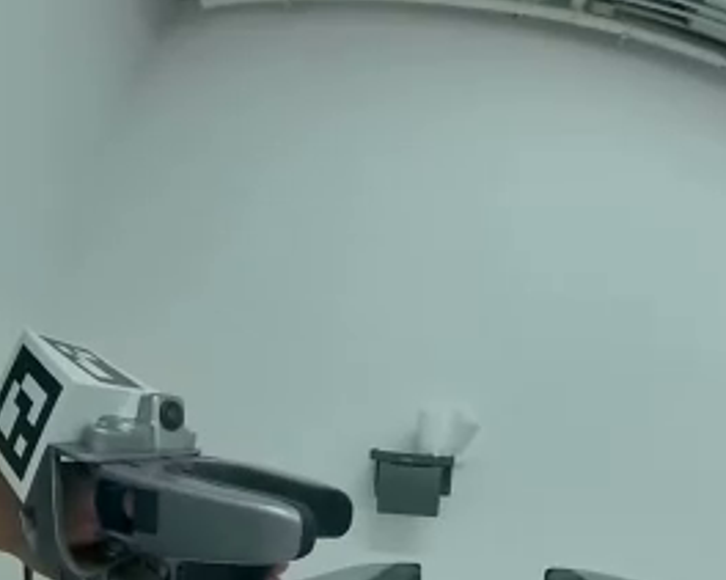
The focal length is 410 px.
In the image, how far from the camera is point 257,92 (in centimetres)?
141.0

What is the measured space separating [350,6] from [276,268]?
108.6 cm

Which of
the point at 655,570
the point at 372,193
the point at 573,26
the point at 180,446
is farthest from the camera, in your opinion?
the point at 573,26

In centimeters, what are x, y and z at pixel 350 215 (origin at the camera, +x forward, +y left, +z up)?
(117.7, 3.7, 20.4)

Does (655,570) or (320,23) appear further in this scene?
(320,23)

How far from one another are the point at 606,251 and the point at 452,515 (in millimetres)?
819

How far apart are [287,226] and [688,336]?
1158 mm

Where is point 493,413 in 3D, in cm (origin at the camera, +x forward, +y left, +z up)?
(92.3, -30.4, -29.3)

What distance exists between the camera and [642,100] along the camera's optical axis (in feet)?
3.926

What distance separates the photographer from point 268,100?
138.7 cm

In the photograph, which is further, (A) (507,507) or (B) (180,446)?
(A) (507,507)

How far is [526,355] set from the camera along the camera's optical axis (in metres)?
0.958

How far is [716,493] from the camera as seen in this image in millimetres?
734

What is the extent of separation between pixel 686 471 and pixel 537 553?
0.456 m

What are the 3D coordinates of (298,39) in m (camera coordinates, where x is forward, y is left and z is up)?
(1.480, 0.265, 0.900)

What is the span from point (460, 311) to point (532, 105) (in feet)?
2.435

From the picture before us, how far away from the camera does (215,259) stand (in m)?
1.201

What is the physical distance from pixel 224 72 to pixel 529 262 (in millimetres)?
1245

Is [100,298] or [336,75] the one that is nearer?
[100,298]

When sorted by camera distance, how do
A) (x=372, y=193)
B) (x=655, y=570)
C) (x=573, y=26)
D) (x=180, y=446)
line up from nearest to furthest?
(x=180, y=446), (x=655, y=570), (x=372, y=193), (x=573, y=26)

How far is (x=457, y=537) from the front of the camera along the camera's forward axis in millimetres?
835

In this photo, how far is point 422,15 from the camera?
4.755 feet

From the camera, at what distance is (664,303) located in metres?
0.941
